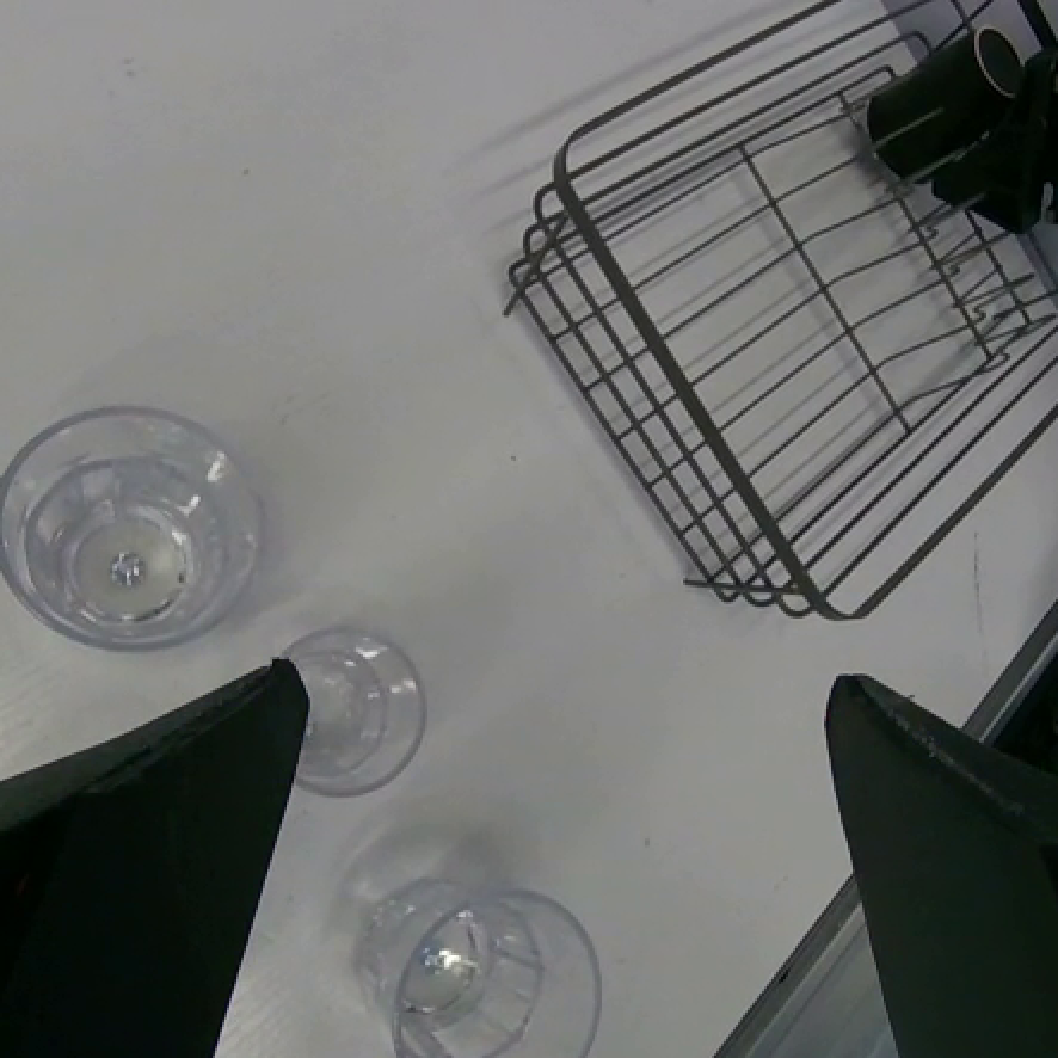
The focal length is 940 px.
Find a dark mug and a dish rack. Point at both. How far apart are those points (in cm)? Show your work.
Dark mug: pixel (944, 106), depth ≈ 57.6 cm
Dish rack: pixel (817, 357), depth ≈ 59.1 cm
Gap across the image ≈ 17.2 cm
Depth gap = 59.1 - 57.6 = 1.5 cm
Distance = √(gap across the image² + depth gap²) = √(17.2² + 1.5²) = 17.3 cm
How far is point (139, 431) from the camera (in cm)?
39.6
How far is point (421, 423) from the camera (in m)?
0.46
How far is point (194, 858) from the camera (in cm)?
11.3
